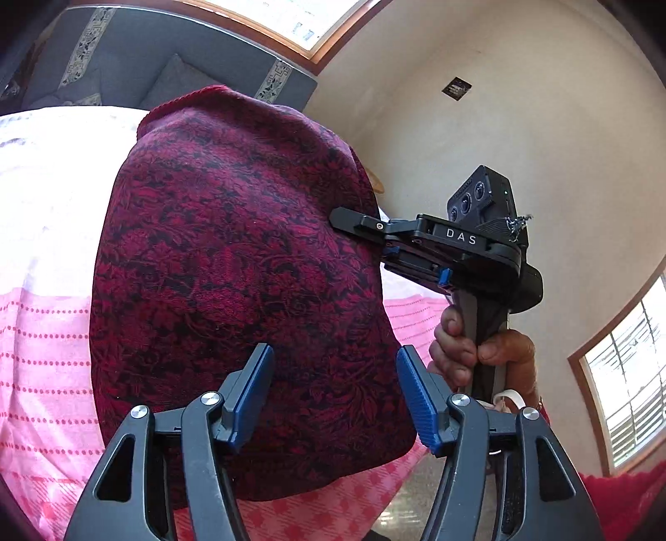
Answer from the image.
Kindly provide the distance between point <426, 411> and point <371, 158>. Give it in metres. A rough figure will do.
2.04 metres
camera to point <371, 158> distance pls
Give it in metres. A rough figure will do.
1.84 metres
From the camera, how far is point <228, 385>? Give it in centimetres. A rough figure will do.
9 centimetres
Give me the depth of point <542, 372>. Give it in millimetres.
1188 millimetres
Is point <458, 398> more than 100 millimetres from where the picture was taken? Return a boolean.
false
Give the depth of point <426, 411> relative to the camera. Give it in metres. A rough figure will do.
0.08 metres
